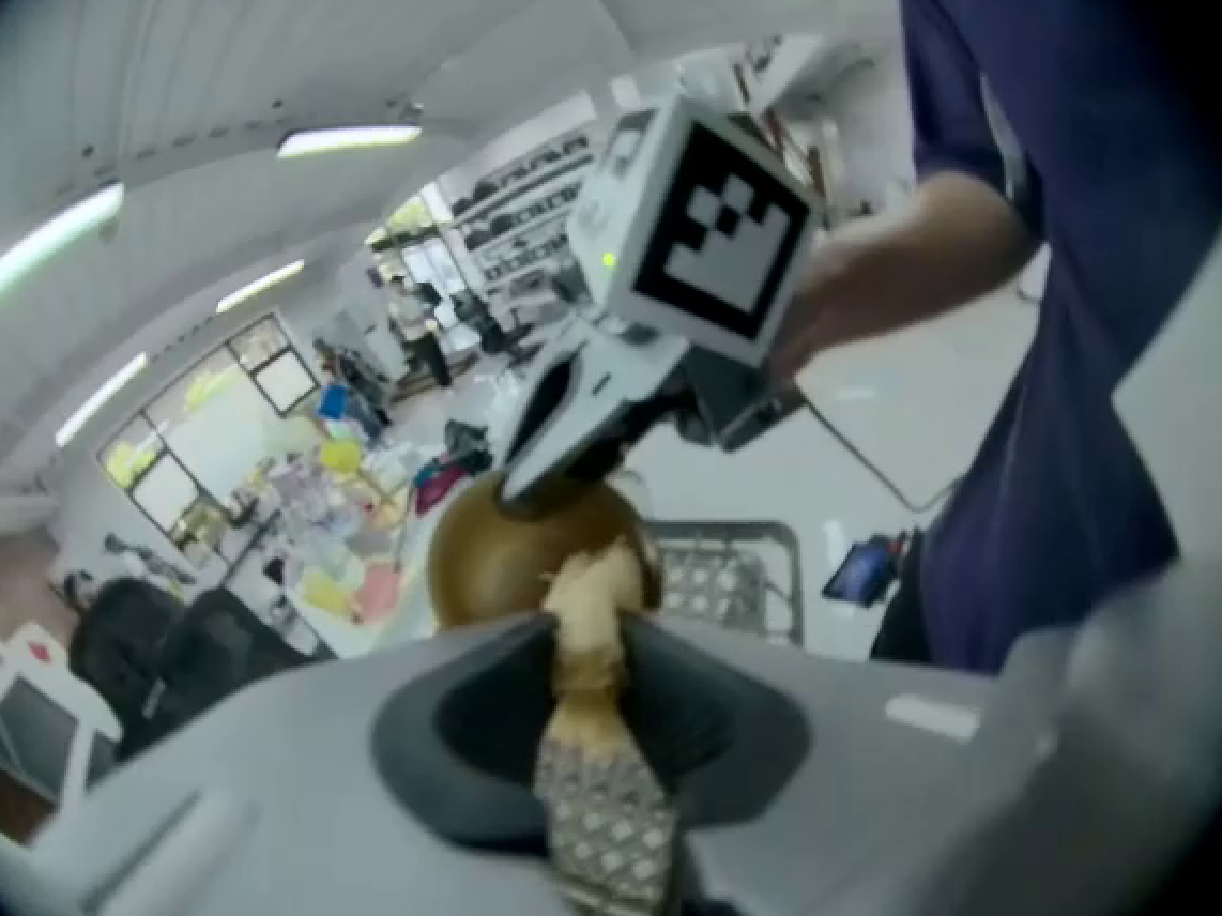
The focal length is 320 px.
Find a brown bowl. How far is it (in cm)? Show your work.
Position in the image: (495, 561)
Edge pixels: (428, 555), (645, 534)
Size in the image = sqrt((645 - 428)**2 + (555 - 534)**2) = 218 px
Actual size ~ 11.3 cm
Distance = focal length * actual size / size in the image = 320 * 11.3 / 218 = 16.6 cm
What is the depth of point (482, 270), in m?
3.38
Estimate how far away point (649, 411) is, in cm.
13.9
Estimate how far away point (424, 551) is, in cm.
58.1
